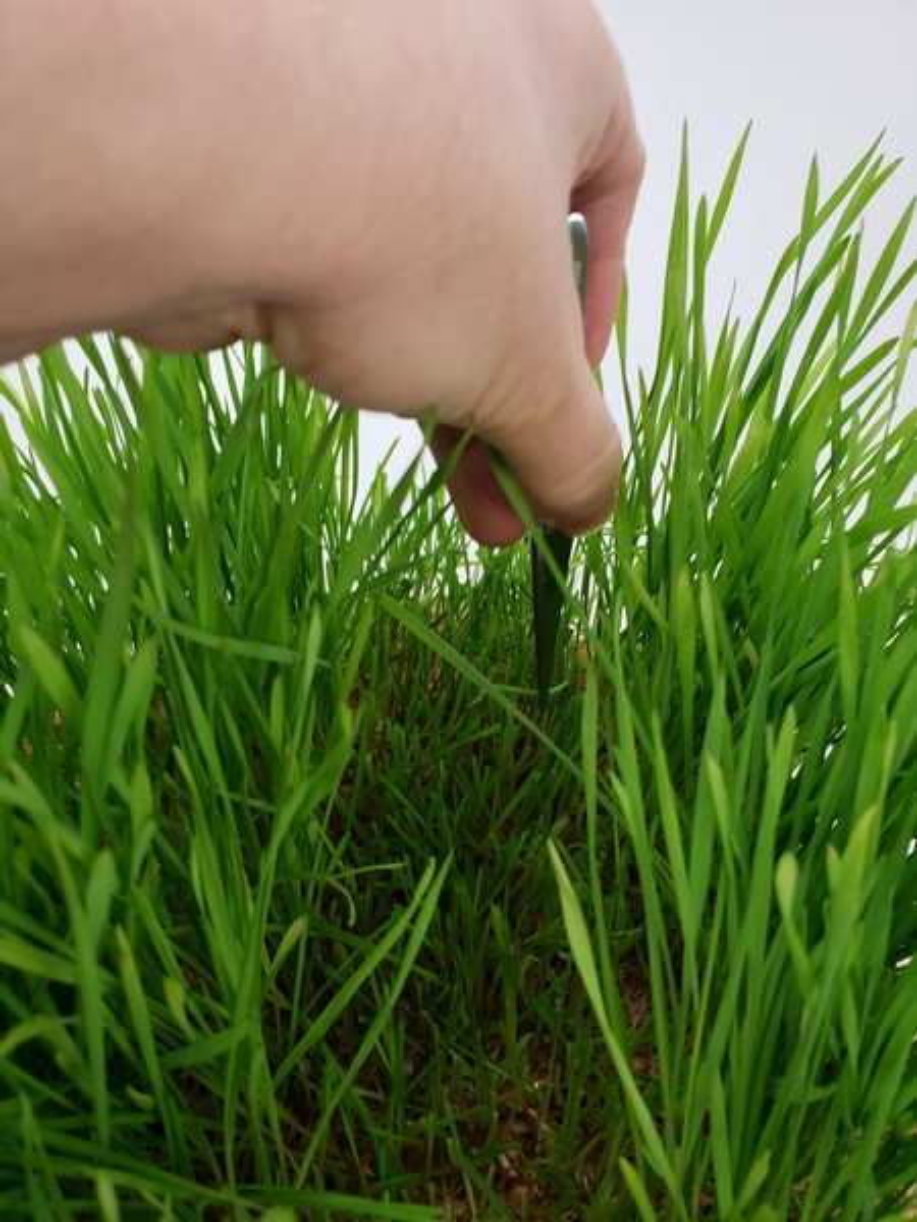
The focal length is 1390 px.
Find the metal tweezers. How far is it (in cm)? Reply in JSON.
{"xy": [555, 538], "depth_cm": 29.9}
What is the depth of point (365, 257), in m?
0.204
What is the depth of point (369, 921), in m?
0.281
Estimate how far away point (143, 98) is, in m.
0.181
